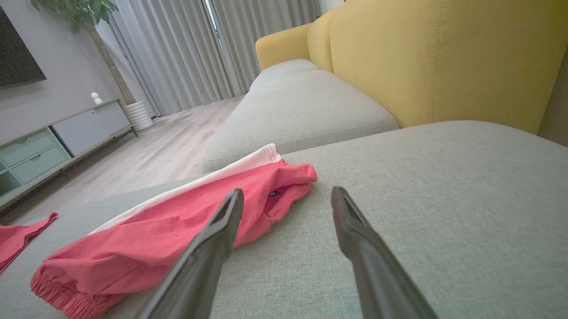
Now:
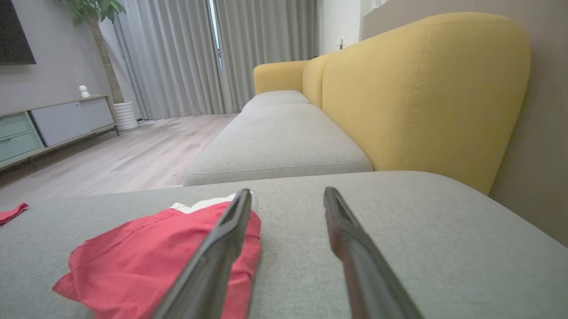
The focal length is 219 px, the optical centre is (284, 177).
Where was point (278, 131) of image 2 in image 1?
[289, 103]
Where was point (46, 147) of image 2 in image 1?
[73, 157]
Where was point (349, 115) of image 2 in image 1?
[365, 72]
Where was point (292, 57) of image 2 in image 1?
[293, 25]
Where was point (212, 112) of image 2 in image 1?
[221, 98]
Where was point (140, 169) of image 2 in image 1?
[162, 165]
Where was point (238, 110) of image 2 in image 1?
[246, 91]
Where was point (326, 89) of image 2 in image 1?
[335, 49]
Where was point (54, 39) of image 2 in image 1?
[57, 51]
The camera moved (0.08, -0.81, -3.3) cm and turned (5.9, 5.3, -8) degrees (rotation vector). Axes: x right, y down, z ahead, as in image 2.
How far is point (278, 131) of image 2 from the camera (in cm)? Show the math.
In image 1: (289, 103)
Lens distortion: small
Without the rotation = (289, 103) rotated by (-5.9, -5.3, 8) degrees = (277, 127)
Disparity in y = 127 − 131 = -4 px, too small to triangulate
Depth by eye ≈ 81.0 cm
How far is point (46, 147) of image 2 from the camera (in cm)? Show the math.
In image 1: (73, 157)
Lens distortion: too large to triangulate
Depth by eye ≈ 178.7 cm
